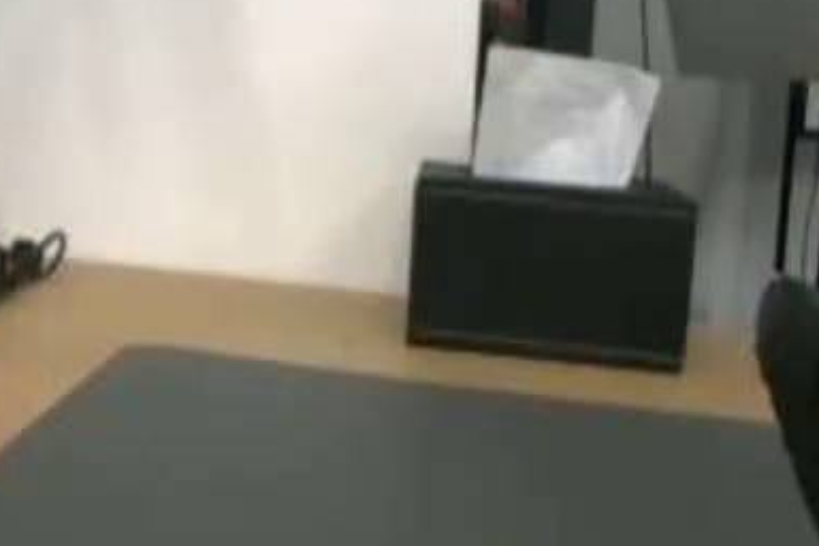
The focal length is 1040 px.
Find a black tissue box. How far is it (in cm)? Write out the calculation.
Pixel: (530, 269)
Opposite edges: (413, 252), (688, 281)
Size in pixels = √((688 - 413)² + (281 - 252)²) = 277 px
Actual size ≈ 18.9 cm
Distance from the camera = focal length · actual size / size in pixels = 1040 · 18.9 / 277 = 71.0 cm
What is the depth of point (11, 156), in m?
0.945
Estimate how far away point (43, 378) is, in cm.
62.8
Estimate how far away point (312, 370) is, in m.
0.669
